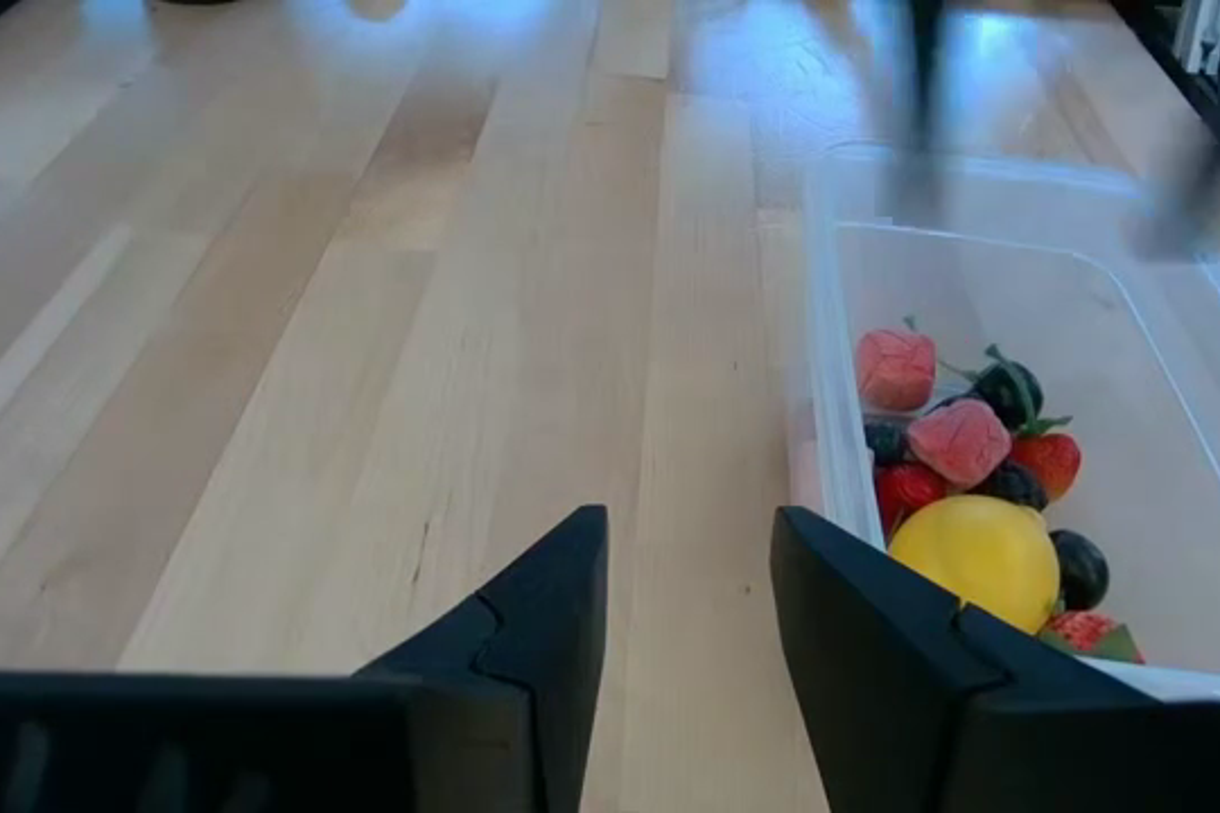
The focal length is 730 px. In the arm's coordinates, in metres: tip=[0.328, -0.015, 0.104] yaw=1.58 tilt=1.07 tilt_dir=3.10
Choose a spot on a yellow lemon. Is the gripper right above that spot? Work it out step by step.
Yellow lemon: pixel (979, 554)
Going straight down, the gripper lands at: (605, 773)
Offset right in the picture ~ 0.111 m
Offset up in the picture ~ 0.055 m
Picture right, in the arm's axes = (cos(yaw), sin(yaw)) = (cos(1.58), sin(1.58)) = (-0.009, 1.000)
Picture up, in the arm's axes = (-sin(yaw), cos(yaw)) = (-1.000, -0.009)
Move = offset right * picture right + offset up * picture up = 0.111 * (-0.009, 1.000) + 0.055 * (-1.000, -0.009) = (-0.056, 0.111) m
New position = tip + move = (0.328, -0.015) + (-0.056, 0.111) = (0.272, 0.096) m
Length of the move = sqrt((-0.056)**2 + 0.111**2) = 0.124 m
Lined up (within 0.02 m)? 0.124 >= 0.02, so no
